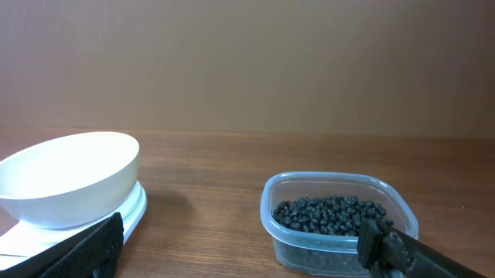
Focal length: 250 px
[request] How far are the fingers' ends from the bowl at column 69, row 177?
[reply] 15.3 in
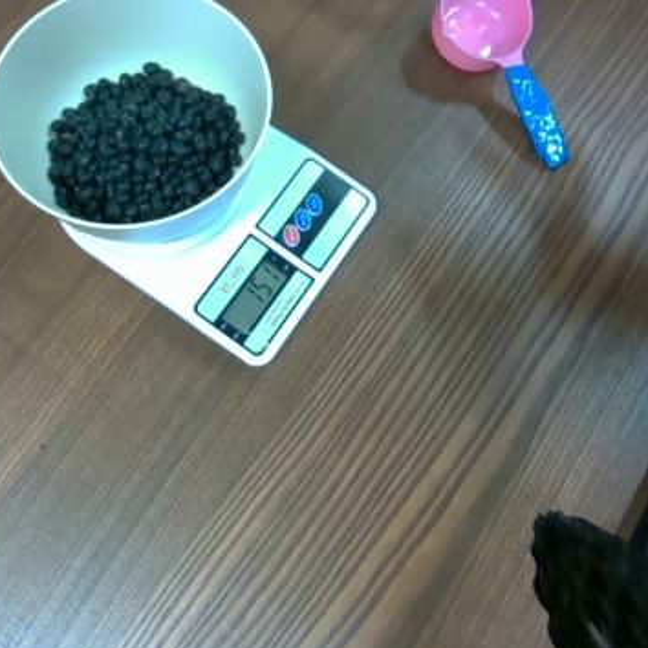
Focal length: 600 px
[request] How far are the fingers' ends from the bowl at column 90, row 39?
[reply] 15.3 in
